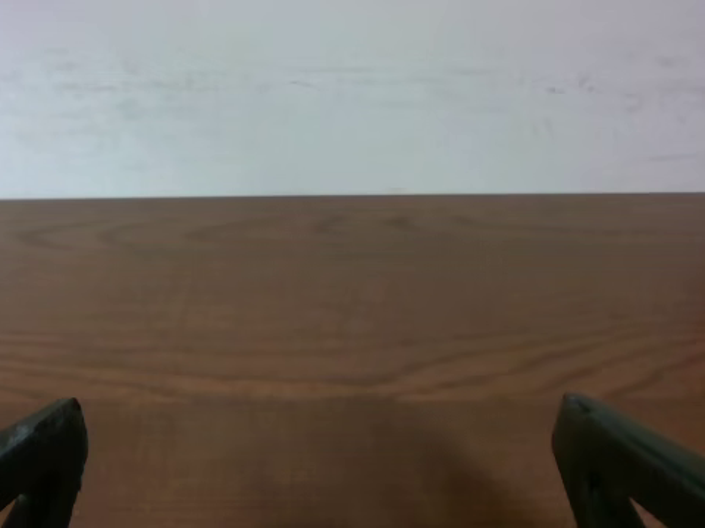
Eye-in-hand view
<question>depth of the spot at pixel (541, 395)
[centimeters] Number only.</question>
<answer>33.4</answer>
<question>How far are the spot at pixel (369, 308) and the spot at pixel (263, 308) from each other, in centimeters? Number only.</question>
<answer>9.0</answer>
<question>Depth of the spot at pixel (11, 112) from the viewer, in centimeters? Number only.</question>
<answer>53.3</answer>
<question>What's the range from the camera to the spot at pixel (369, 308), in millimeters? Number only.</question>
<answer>411</answer>
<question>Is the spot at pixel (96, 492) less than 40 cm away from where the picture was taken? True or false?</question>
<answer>true</answer>
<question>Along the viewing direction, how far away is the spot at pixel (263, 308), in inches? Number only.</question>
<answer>15.9</answer>
